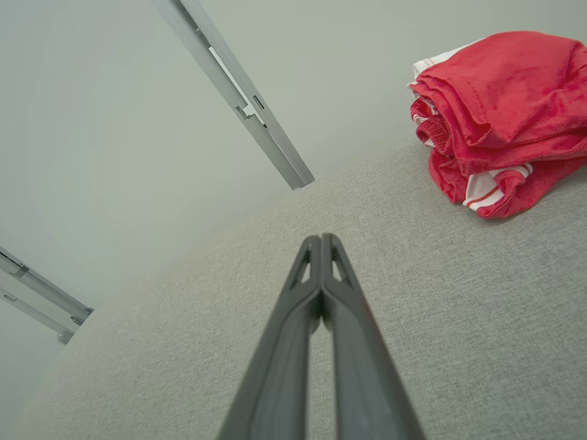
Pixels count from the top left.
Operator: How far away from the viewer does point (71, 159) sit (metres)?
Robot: about 0.854 metres
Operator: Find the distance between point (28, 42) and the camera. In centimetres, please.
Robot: about 68.8 centimetres
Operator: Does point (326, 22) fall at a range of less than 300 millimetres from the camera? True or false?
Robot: false
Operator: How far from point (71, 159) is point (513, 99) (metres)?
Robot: about 1.015 metres
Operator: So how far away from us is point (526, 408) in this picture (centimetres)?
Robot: about 14.9 centimetres
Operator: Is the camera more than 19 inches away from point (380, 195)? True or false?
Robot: false
